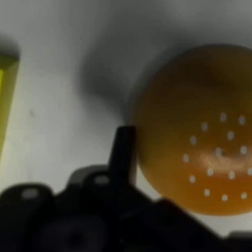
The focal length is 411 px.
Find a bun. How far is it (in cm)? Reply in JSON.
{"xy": [221, 134], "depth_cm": 14.0}
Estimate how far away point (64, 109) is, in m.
0.162
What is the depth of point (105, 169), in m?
0.122
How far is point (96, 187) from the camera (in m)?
0.113
